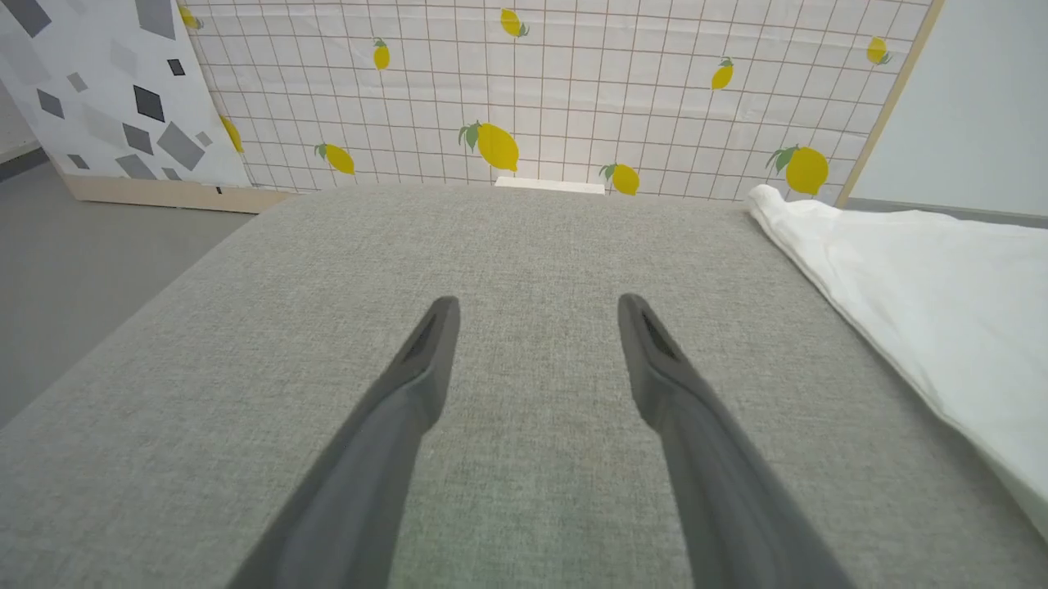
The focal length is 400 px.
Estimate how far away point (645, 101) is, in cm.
71.6
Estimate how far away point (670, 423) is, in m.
0.09
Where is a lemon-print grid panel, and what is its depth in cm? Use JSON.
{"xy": [532, 90], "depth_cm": 72.7}
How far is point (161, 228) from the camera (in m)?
0.94
